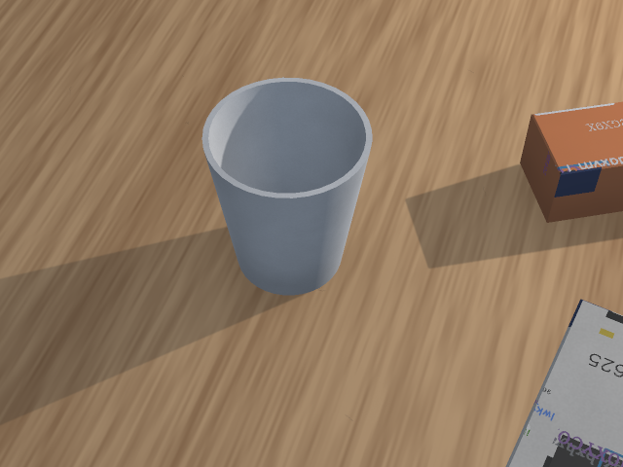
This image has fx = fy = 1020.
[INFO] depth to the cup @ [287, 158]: 21.3 inches
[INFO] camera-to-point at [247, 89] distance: 19.8 inches
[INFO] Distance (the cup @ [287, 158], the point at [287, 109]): 1.2 inches
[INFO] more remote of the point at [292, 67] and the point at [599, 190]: The point at [292, 67]
